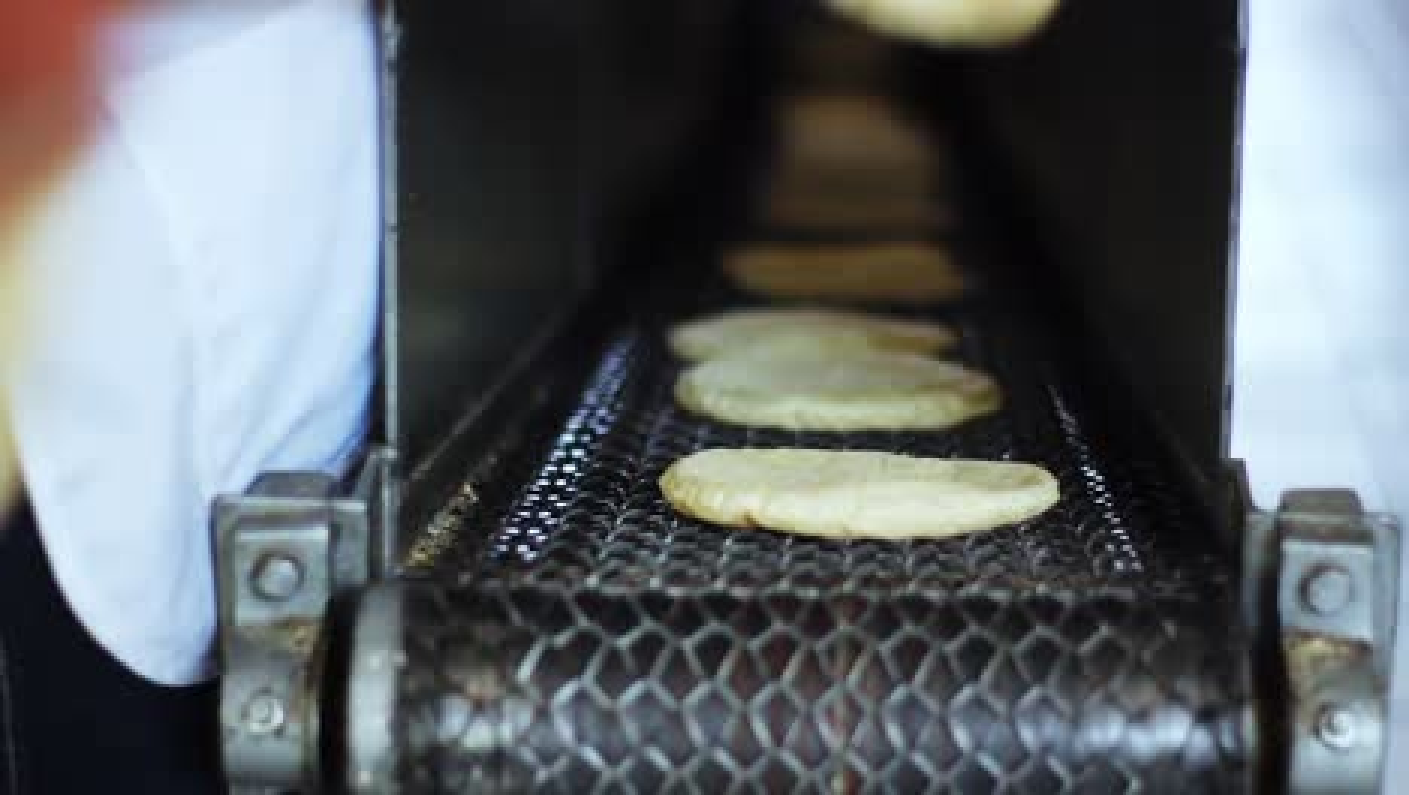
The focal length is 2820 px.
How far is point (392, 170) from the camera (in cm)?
96.0
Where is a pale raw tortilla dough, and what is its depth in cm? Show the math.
Position in the image: (856, 492)
Edges: (660, 486), (1055, 498)
Size in pixels = √((1055 - 660)² + (498 - 486)²) = 395 px
Physical size ≈ 14.5 cm
Depth = focal length · physical size / size in pixels = 2820 · 14.5 / 395 = 103.5 cm
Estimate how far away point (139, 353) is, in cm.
88.0
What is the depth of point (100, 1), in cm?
90.8
